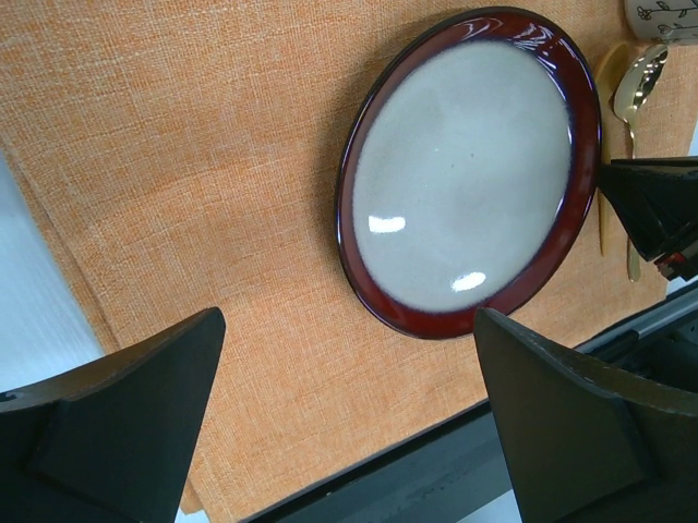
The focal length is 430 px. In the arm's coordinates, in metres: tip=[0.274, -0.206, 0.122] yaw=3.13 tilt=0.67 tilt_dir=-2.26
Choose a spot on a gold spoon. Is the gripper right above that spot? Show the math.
Gold spoon: pixel (638, 82)
Where the gripper would land: (268, 238)
Offset right in the image ≈ 0.271 m
Offset up in the image ≈ 0.081 m
Image right, in the arm's axes = (cos(yaw), sin(yaw)) = (cos(3.13), sin(3.13)) = (-1.000, 0.012)
Image up, in the arm's axes = (-sin(yaw), cos(yaw)) = (-0.012, -1.000)
Move = offset right × image right + offset up × image up = 0.271 × (-1.000, 0.012) + 0.081 × (-0.012, -1.000) = (-0.272, -0.078) m
New position = tip + move = (0.274, -0.206) + (-0.272, -0.078) = (0.002, -0.284) m
Distance to move = √((-0.272)² + (-0.078)²) = 0.283 m
Lined up (within 0.02 m)? 0.283 ≥ 0.02, so no
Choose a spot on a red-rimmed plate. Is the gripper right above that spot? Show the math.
Red-rimmed plate: pixel (466, 184)
Where the gripper would land: (268, 238)
Offset right in the image ≈ 0.126 m
Offset up in the image ≈ 0.019 m
Image right, in the arm's axes = (cos(yaw), sin(yaw)) = (cos(3.13), sin(3.13)) = (-1.000, 0.012)
Image up, in the arm's axes = (-sin(yaw), cos(yaw)) = (-0.012, -1.000)
Move = offset right × image right + offset up × image up = 0.126 × (-1.000, 0.012) + 0.019 × (-0.012, -1.000) = (-0.126, -0.017) m
New position = tip + move = (0.274, -0.206) + (-0.126, -0.017) = (0.148, -0.223) m
Distance to move = √((-0.126)² + (-0.017)²) = 0.127 m
Lined up (within 0.02 m)? 0.127 ≥ 0.02, so no
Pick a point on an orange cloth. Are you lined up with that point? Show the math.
Orange cloth: pixel (176, 130)
Where the gripper would land: (268, 238)
Offset right in the image ≈ -0.039 m
Offset up in the image ≈ 0.059 m
Image right, in the arm's axes = (cos(yaw), sin(yaw)) = (cos(3.13), sin(3.13)) = (-1.000, 0.012)
Image up, in the arm's axes = (-sin(yaw), cos(yaw)) = (-0.012, -1.000)
Move = offset right × image right + offset up × image up = -0.039 × (-1.000, 0.012) + 0.059 × (-0.012, -1.000) = (0.038, -0.059) m
New position = tip + move = (0.274, -0.206) + (0.038, -0.059) = (0.312, -0.265) m
Distance to move = √(0.038² + (-0.059)²) = 0.070 m
Lined up (within 0.02 m)? 0.070 ≥ 0.02, so no
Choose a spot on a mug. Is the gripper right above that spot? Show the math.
Mug: pixel (658, 21)
Where the gripper would land: (268, 238)
Offset right in the image ≈ 0.254 m
Offset up in the image ≈ 0.116 m
Image right, in the arm's axes = (cos(yaw), sin(yaw)) = (cos(3.13), sin(3.13)) = (-1.000, 0.012)
Image up, in the arm's axes = (-sin(yaw), cos(yaw)) = (-0.012, -1.000)
Move = offset right × image right + offset up × image up = 0.254 × (-1.000, 0.012) + 0.116 × (-0.012, -1.000) = (-0.255, -0.113) m
New position = tip + move = (0.274, -0.206) + (-0.255, -0.113) = (0.019, -0.319) m
Distance to move = √((-0.255)² + (-0.113)²) = 0.279 m
Lined up (within 0.02 m)? 0.279 ≥ 0.02, so no
